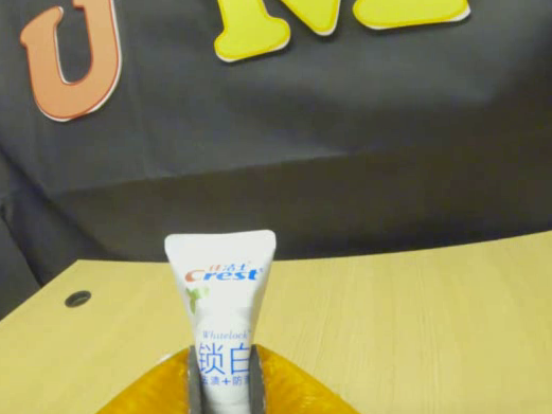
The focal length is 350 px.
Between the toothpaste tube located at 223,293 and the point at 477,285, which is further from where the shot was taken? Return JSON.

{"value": "point at 477,285"}

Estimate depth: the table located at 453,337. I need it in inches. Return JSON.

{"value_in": 12.9}

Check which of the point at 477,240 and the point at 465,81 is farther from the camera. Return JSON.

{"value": "point at 477,240"}

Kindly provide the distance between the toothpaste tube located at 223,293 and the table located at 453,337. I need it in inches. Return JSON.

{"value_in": 13.0}

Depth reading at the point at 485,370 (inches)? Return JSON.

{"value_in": 10.5}

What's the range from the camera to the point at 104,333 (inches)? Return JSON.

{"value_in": 16.4}

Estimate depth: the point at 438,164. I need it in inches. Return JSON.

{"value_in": 17.5}

